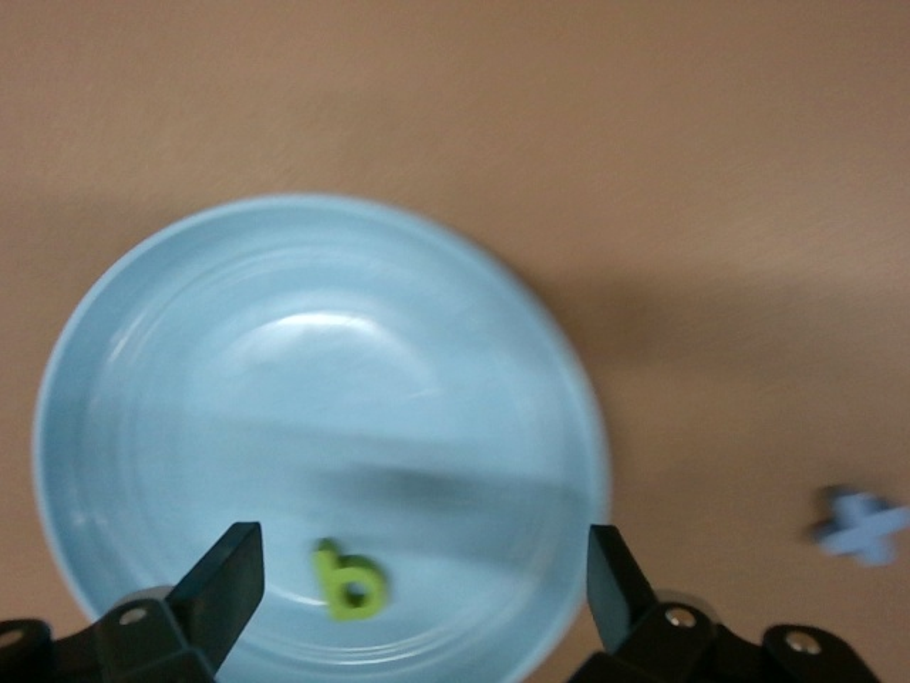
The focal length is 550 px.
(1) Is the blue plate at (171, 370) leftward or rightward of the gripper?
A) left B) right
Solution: A
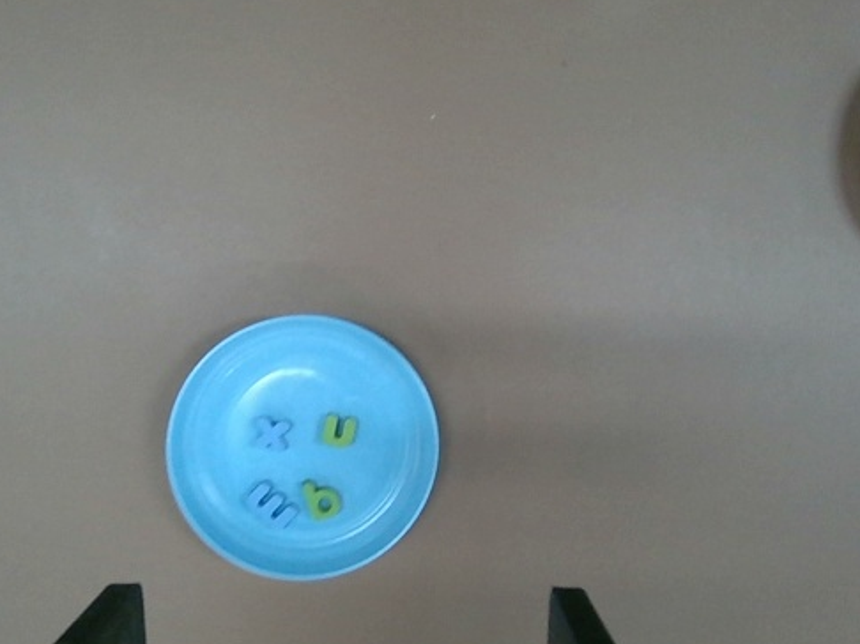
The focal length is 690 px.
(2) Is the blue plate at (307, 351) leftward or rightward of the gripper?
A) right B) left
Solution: B
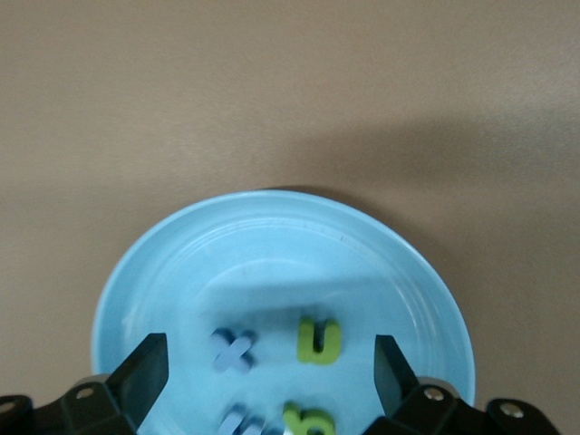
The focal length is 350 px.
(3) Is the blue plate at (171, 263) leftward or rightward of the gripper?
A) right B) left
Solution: B
